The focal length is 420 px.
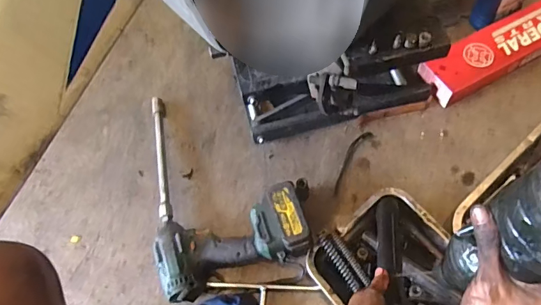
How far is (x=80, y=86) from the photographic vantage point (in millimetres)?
221

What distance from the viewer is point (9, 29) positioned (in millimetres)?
196

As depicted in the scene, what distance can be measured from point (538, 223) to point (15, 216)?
0.859 meters

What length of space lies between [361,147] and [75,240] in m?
0.559

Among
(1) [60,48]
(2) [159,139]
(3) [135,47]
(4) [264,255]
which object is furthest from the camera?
(3) [135,47]

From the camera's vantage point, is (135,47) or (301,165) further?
(135,47)

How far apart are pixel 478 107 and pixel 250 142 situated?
479 mm

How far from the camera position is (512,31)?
887mm

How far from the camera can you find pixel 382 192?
2.382 feet

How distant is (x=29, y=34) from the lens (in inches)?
7.88

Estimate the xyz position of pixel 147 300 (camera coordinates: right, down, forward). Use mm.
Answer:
(-204, 252, 738)

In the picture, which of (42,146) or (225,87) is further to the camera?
(225,87)

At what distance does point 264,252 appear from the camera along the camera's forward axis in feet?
2.282

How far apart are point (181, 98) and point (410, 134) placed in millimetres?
493

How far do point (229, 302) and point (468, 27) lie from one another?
81.2cm

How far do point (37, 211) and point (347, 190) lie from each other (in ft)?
1.909

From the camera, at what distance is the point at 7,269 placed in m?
0.320

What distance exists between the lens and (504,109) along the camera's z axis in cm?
85.2

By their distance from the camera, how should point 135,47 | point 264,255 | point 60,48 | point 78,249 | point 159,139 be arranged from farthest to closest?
point 135,47 > point 159,139 > point 78,249 > point 264,255 > point 60,48

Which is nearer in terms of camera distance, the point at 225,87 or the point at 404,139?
the point at 404,139

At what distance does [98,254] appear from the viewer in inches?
31.10

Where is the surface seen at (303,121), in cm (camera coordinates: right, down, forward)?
(7.0, -6.1, 85.1)

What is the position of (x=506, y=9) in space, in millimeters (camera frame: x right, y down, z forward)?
(527, -318, 904)
